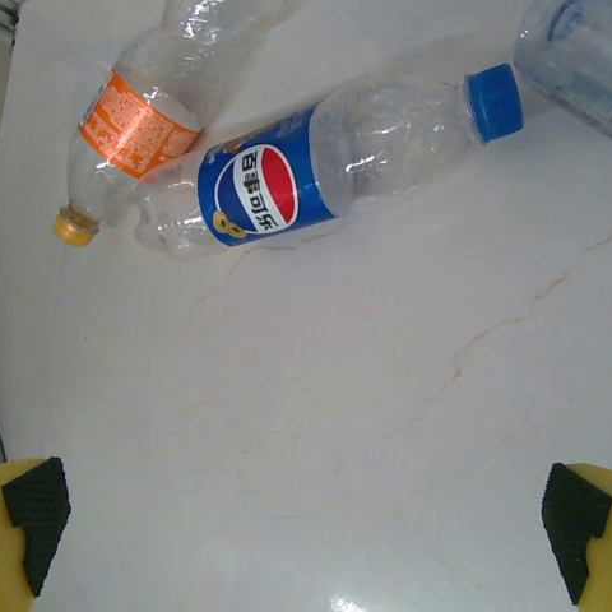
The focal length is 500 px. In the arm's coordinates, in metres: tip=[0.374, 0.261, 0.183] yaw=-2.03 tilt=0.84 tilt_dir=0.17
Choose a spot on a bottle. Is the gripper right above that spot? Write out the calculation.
Bottle: pixel (171, 79)
Spot straight below the gripper: (503, 433)
Offset right in the image ≈ -0.181 m
Offset up in the image ≈ 0.221 m
Image right, in the arm's axes = (cos(yaw), sin(yaw)) = (cos(-2.03), sin(-2.03)) = (-0.443, -0.896)
Image up, in the arm's axes = (-sin(yaw), cos(yaw)) = (0.896, -0.443)
Move = offset right · image right + offset up · image up = -0.181 · (-0.443, -0.896) + 0.221 · (0.896, -0.443) = (0.278, 0.064) m
Goal = tip + move = (0.374, 0.261) + (0.278, 0.064) = (0.652, 0.325) m
Distance to move = √(0.278² + 0.064²) = 0.285 m
Lined up (within 0.02 m)? 0.285 ≥ 0.02, so no
